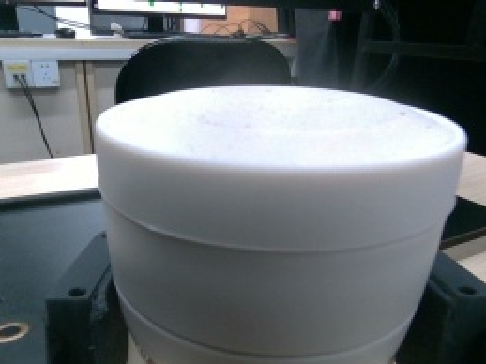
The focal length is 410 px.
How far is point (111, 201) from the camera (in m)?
0.066
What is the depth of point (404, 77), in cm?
142.8
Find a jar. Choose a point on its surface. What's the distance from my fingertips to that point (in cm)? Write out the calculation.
Where the fingertips would meet: pixel (248, 252), depth ≈ 11.4 cm
Jar: pixel (276, 233), depth ≈ 5.4 cm
Ahead = object depth - fingertip depth = 5.4 - 11.4 = -6.0 cm
Right of the fingertips ≈ -0.1 cm
Down from the fingertips ≈ -0.6 cm
Distance = sqrt(ahead^2 + right^2 + down^2) = sqrt((-6.0)^2 + (-0.1)^2 + (-0.6)^2) = 6.0 cm
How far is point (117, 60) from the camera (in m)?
1.486
